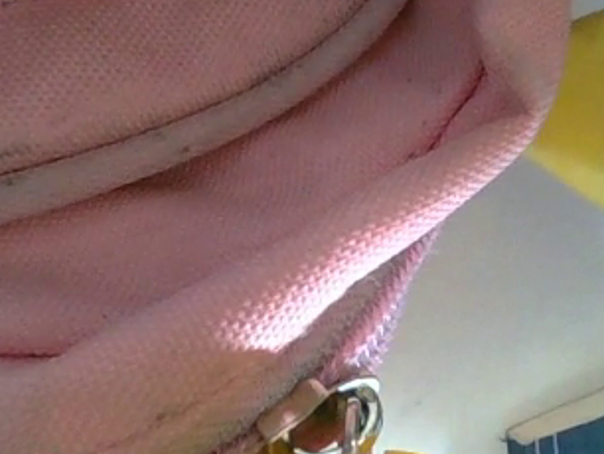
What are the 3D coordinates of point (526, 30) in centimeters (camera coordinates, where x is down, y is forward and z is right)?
(-2.5, 9.7, 2.9)

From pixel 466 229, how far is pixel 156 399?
0.395 ft

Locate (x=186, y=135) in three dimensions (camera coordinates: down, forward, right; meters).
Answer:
(-0.013, 0.107, -0.016)

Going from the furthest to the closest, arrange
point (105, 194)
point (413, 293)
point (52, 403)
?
point (413, 293), point (105, 194), point (52, 403)

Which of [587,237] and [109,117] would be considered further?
[587,237]

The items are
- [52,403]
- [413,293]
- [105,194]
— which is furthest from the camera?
[413,293]

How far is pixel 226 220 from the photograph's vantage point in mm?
109

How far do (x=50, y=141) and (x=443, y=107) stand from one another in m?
0.052

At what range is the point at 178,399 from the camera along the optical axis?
0.081 meters

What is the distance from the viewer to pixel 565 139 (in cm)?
12.2

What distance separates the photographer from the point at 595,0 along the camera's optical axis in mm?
191

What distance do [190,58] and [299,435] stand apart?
5.1cm

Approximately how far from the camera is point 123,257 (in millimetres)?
105

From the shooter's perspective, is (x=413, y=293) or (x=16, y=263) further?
(x=413, y=293)

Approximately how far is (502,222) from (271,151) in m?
0.095

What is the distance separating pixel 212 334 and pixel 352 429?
20mm

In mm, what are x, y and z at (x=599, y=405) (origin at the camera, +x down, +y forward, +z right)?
(49, 208, 81)

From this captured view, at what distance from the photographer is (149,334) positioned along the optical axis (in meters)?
0.081

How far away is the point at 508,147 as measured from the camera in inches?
3.79

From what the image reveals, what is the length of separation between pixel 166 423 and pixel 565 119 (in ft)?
0.261

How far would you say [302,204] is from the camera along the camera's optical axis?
10.7cm

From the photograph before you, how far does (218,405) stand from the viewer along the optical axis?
3.23 inches
